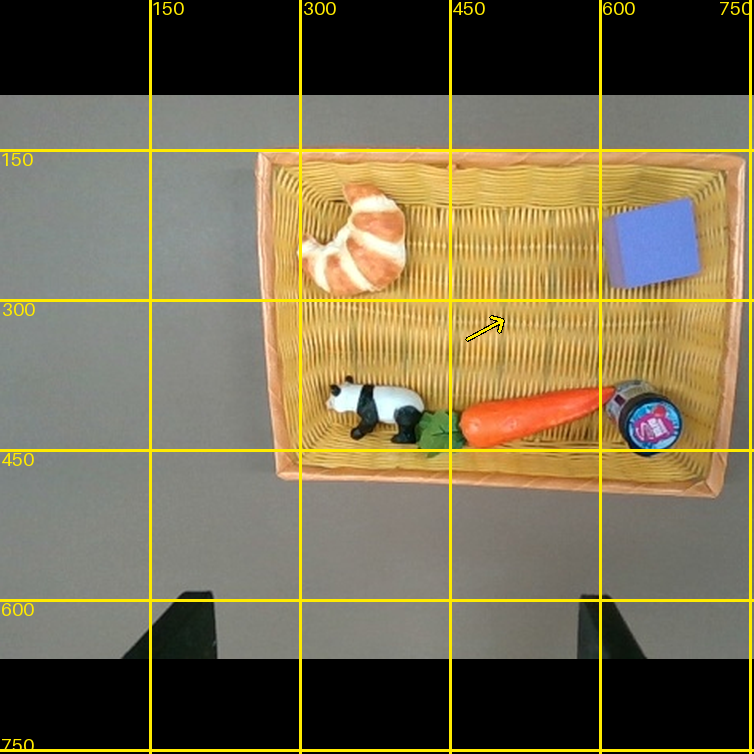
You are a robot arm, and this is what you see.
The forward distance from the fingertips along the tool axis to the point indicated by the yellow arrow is 42.2 cm.
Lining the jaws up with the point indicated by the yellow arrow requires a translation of 7.2 cm to the right and 9.8 cm up.
